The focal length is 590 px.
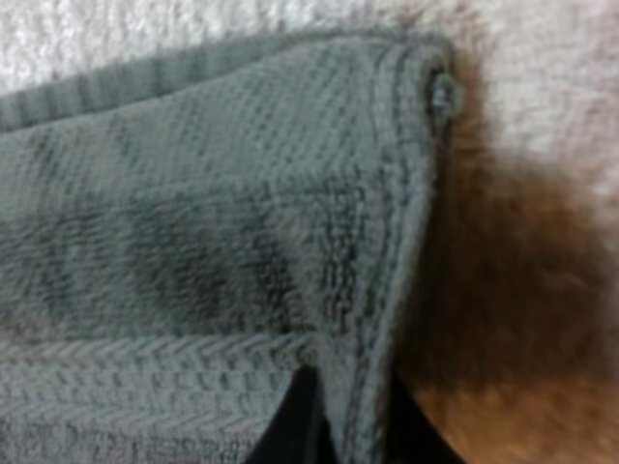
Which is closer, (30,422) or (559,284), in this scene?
(559,284)

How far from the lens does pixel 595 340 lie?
9.8cm

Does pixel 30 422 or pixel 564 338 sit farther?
pixel 30 422

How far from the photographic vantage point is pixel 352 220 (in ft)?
0.35

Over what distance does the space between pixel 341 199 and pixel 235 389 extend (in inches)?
2.17

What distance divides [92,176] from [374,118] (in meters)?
0.07

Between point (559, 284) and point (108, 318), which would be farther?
point (108, 318)

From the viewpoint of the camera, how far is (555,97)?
0.09 meters

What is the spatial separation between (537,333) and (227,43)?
0.263 feet

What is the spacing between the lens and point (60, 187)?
138 millimetres

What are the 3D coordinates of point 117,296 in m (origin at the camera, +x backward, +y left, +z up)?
(-0.140, 0.047, -0.013)

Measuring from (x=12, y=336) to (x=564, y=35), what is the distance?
0.497ft

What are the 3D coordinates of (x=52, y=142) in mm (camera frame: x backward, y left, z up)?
(-138, 61, 23)

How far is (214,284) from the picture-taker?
12.9 cm

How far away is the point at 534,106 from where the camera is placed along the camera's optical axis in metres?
0.09

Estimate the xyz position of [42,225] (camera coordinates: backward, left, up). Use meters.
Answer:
(-0.143, 0.066, 0.004)

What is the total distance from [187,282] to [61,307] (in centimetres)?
4.2

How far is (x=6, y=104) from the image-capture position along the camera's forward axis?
0.14 meters

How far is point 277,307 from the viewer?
12.5 cm

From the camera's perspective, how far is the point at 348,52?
104 millimetres
